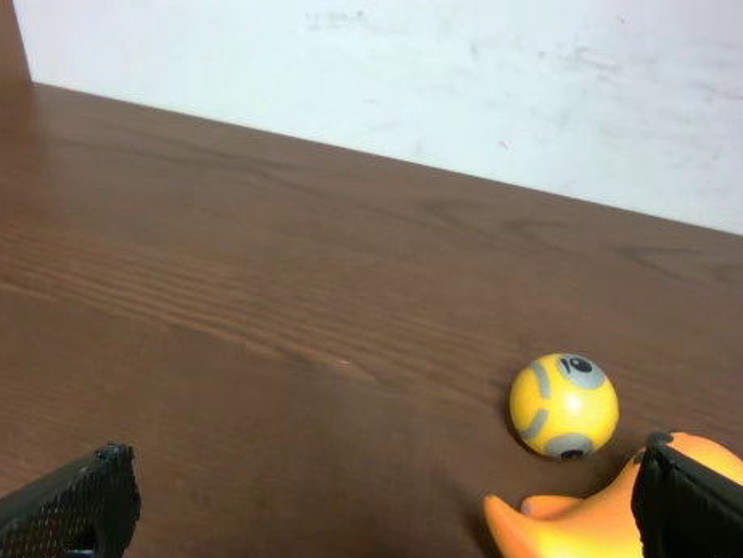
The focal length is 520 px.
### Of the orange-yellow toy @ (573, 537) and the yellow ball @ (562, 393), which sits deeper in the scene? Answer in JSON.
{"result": "yellow ball"}

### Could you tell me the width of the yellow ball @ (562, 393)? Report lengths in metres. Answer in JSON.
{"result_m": 0.056}

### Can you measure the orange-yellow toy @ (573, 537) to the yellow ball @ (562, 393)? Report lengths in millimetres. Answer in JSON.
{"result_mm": 85}

